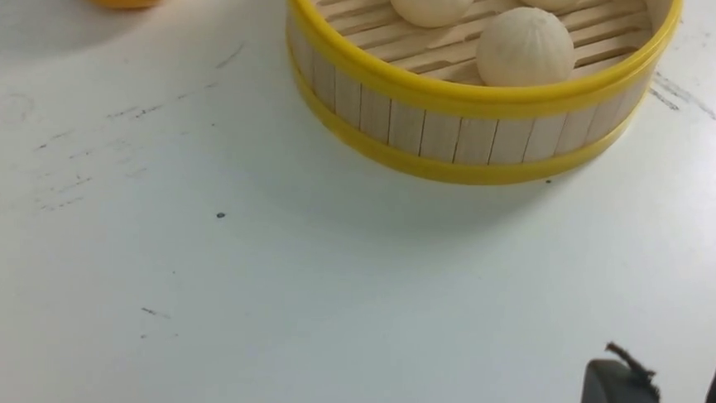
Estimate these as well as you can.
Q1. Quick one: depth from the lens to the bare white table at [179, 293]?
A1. Roughly 365 mm

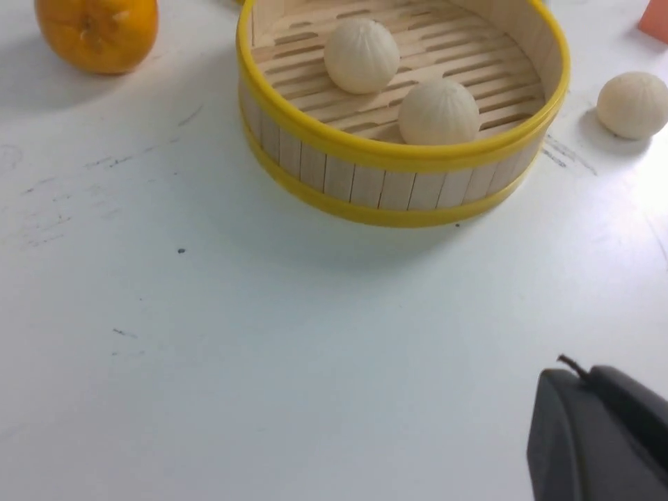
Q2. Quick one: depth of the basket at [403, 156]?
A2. Roughly 360 mm

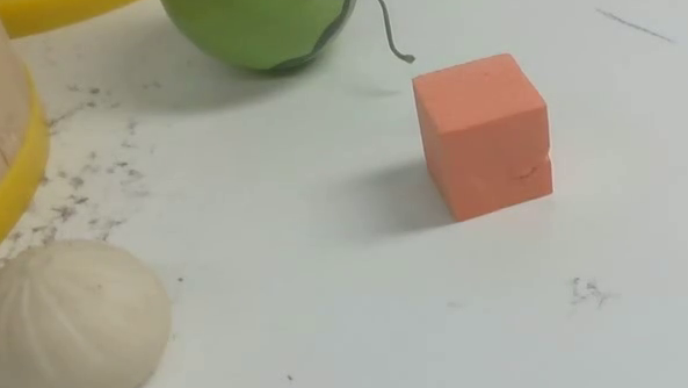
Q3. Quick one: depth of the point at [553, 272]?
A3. Roughly 315 mm

